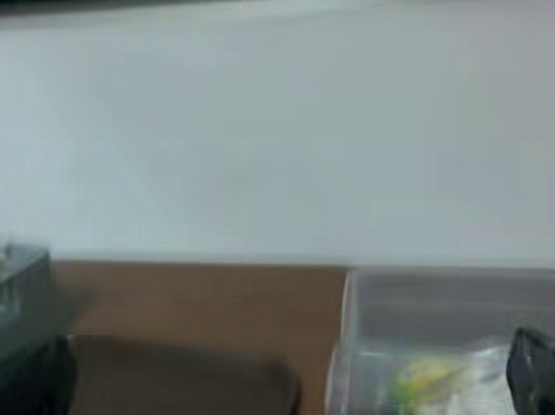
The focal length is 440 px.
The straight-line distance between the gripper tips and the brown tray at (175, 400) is 363 millimetres.
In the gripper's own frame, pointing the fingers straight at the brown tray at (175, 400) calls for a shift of 102 millimetres to the left and 265 millimetres down.
